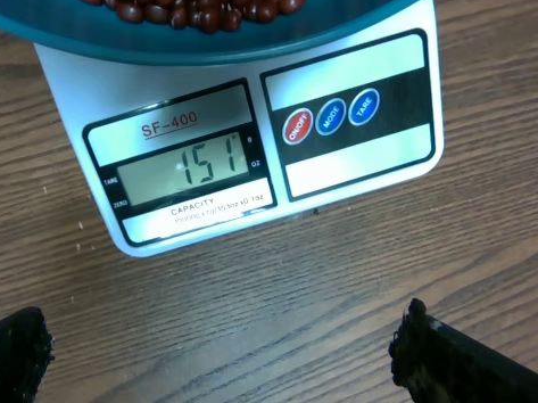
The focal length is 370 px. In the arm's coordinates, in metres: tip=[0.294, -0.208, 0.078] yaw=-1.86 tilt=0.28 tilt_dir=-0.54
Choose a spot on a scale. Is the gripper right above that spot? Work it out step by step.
Scale: pixel (354, 153)
Spot straight below the gripper: (216, 235)
Gap right in the image ≈ 0.059 m
Gap up in the image ≈ 0.040 m
Image right, in the arm's axes = (cos(yaw), sin(yaw)) = (cos(-1.86), sin(-1.86)) = (-0.285, -0.958)
Image up, in the arm's axes = (-sin(yaw), cos(yaw)) = (0.958, -0.285)
Move = gap right × image right + gap up × image up = 0.059 × (-0.285, -0.958) + 0.040 × (0.958, -0.285) = (0.022, -0.068) m
New position = tip + move = (0.294, -0.208) + (0.022, -0.068) = (0.316, -0.276) m
Distance to move = √(0.022² + (-0.068)²) = 0.071 m
Lined up (within 0.02 m)? 0.071 ≥ 0.02, so no
